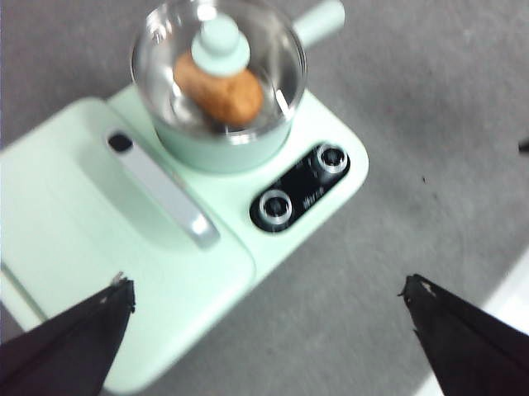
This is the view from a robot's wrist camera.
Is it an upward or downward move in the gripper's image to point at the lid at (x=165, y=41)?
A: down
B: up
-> B
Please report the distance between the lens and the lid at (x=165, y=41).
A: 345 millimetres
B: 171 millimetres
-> A
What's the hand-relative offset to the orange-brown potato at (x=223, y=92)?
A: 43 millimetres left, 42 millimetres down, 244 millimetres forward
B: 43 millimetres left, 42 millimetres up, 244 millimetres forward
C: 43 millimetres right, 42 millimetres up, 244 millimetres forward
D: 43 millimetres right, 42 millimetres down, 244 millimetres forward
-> B
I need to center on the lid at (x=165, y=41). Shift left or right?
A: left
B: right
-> A
